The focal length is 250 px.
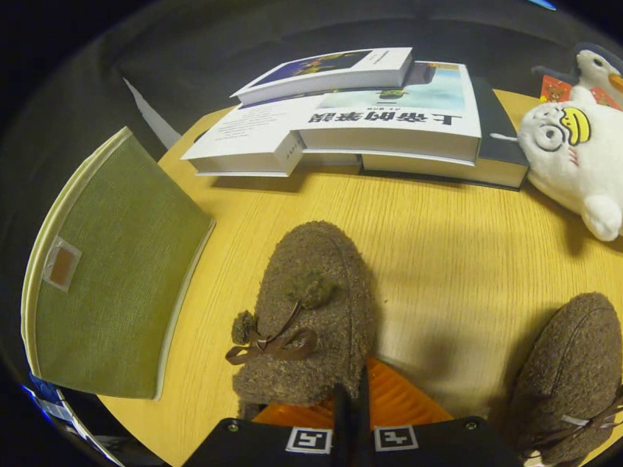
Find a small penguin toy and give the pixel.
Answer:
(606,71)

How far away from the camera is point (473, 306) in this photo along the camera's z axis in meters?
0.149

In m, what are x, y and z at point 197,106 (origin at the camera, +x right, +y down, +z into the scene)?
(-0.368, -0.453, 0.640)

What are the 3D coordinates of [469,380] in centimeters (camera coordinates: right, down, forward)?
(10.4, 11.4, 12.1)

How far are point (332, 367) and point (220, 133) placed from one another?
313 mm

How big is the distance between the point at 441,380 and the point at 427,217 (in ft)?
0.498

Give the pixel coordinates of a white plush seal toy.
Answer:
(598,169)

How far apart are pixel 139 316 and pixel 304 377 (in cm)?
19.3

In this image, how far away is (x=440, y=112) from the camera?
17.6cm

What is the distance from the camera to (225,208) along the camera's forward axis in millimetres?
308

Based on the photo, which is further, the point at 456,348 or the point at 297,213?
the point at 297,213

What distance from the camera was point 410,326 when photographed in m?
0.160

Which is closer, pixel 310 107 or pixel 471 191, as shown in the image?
pixel 471 191

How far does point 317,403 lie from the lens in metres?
0.087

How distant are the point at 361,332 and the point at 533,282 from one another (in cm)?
14.7

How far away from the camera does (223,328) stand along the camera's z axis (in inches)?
8.41

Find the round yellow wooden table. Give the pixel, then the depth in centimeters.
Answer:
(469, 266), 16.7 centimeters

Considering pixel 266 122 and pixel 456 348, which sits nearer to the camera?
pixel 456 348

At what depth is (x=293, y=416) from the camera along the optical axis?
3.03 inches

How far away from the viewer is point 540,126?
131 millimetres
